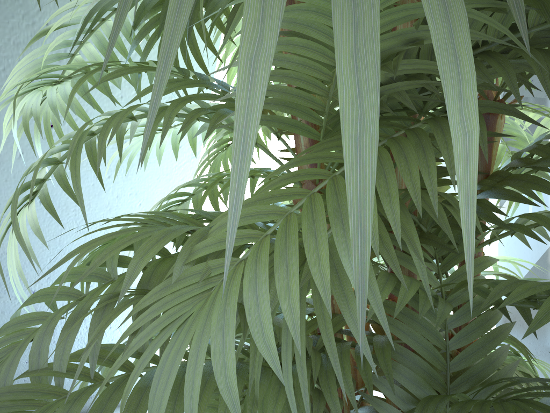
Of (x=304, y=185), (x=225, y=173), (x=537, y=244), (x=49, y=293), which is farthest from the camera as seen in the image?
(x=537, y=244)

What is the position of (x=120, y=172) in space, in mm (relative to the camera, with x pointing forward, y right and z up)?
(1389, -450, 99)

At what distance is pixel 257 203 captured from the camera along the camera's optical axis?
34 centimetres

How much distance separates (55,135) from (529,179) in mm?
1158

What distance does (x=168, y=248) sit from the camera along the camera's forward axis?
1669mm

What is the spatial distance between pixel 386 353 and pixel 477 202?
174mm

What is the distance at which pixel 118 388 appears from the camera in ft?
1.09

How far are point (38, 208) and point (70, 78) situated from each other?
3.14 feet

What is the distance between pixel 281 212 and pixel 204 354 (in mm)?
110

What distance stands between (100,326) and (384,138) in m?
0.25

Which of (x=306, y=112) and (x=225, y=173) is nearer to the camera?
(x=306, y=112)

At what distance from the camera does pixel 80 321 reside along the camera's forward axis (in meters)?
0.37

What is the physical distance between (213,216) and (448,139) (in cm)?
20

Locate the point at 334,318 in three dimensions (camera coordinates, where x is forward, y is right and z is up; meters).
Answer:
(0.48, 0.06, -0.11)

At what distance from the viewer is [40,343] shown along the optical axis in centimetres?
36

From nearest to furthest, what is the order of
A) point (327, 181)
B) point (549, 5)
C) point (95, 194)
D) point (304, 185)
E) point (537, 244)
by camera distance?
point (549, 5)
point (327, 181)
point (304, 185)
point (95, 194)
point (537, 244)

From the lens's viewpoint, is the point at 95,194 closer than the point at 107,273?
No

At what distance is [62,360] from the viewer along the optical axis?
35 cm

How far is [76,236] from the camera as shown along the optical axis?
1.49 metres

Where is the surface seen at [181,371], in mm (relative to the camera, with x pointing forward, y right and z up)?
(366, -72, -127)

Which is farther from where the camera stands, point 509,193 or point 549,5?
point 509,193

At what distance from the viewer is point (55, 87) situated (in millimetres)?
580

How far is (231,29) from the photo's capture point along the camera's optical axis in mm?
198
